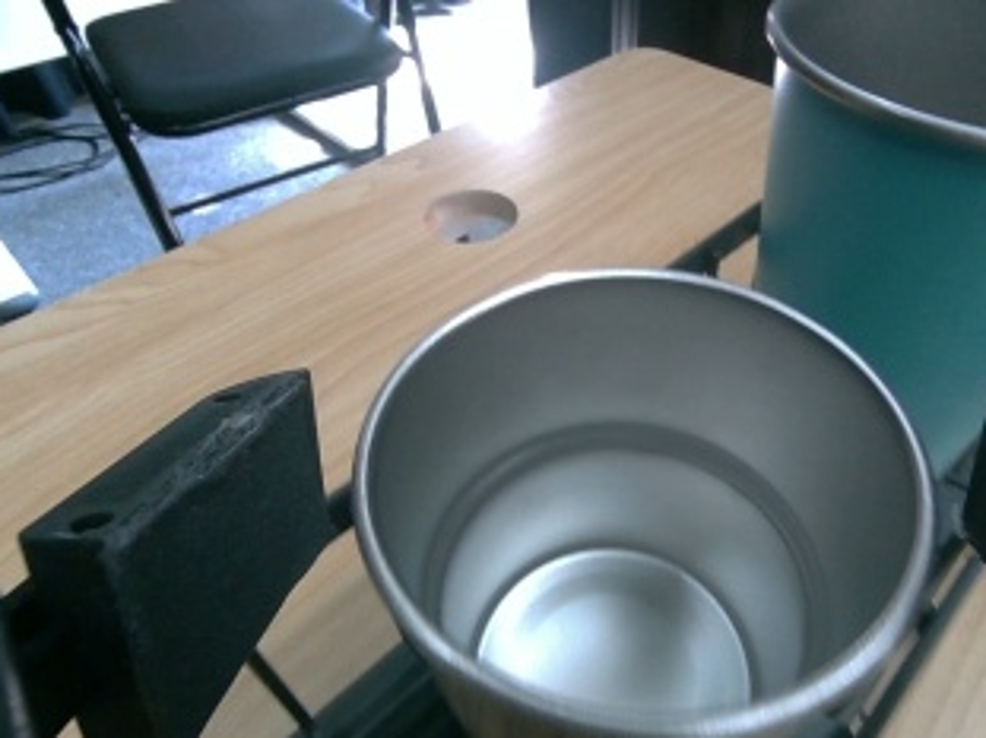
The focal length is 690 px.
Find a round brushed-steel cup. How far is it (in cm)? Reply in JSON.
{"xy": [642, 514], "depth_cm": 15.1}
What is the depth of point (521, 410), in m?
0.13
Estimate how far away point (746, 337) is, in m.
0.12
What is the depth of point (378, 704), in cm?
18.9
